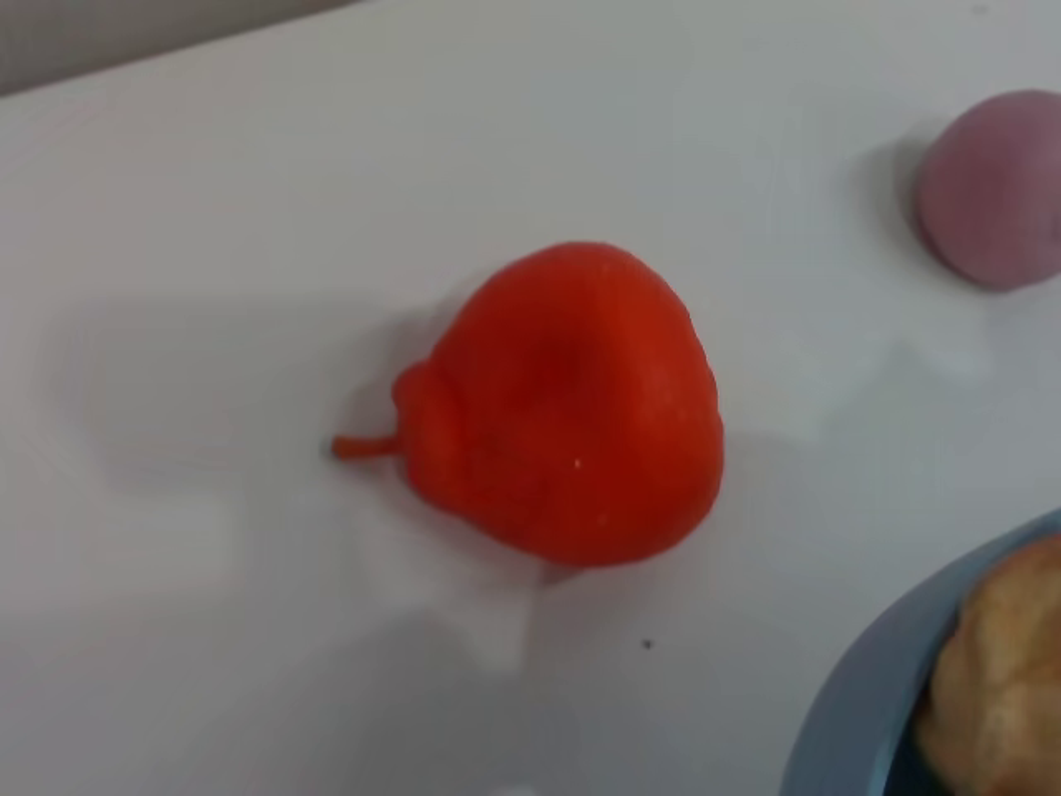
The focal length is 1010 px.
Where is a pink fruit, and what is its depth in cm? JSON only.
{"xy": [988, 186], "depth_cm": 33.0}
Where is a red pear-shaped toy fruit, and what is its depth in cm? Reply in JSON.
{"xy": [561, 423], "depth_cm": 24.0}
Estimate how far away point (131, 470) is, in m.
0.27
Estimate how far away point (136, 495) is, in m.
0.27
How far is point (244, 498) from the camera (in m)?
0.27
